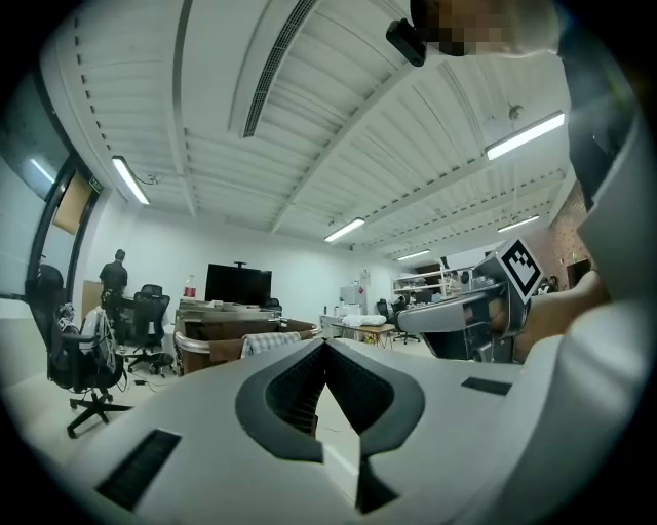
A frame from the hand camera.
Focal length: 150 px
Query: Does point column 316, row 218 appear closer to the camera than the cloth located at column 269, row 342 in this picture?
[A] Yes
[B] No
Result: [B] No
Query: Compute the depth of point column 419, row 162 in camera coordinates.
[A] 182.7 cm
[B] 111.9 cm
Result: [A] 182.7 cm
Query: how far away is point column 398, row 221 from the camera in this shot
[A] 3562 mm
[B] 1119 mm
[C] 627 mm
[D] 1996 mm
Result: [A] 3562 mm
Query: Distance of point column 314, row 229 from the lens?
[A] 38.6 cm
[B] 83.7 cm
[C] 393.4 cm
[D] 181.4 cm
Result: [C] 393.4 cm
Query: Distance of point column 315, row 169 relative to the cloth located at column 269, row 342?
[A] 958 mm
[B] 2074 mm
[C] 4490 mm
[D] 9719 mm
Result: [B] 2074 mm
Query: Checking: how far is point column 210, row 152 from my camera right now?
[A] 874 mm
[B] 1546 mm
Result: [B] 1546 mm
